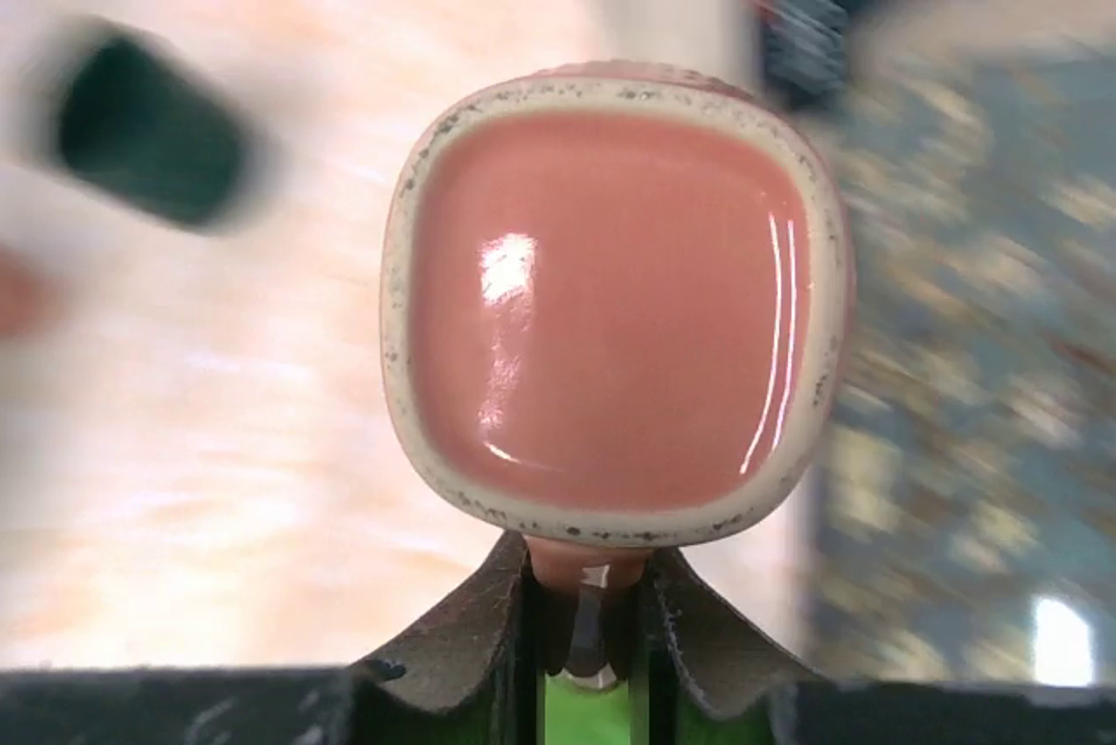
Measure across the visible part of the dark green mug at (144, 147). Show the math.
True size ≈ 7.6 cm
Endpoints: (114, 197), (188, 77)
Size in pixels = √((188 - 114)² + (197 - 77)²) = 141 px
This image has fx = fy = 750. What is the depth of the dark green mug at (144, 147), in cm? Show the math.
Distance = focal length · true size / size in pixels = 750 · 7.6 / 141 = 40.4 cm
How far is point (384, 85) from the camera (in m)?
0.456
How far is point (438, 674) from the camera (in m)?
0.071
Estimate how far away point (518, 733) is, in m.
0.086
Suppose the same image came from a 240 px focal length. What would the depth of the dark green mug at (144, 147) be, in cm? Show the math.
Distance = focal length · true size / size in pixels = 240 · 7.6 / 141 = 12.9 cm
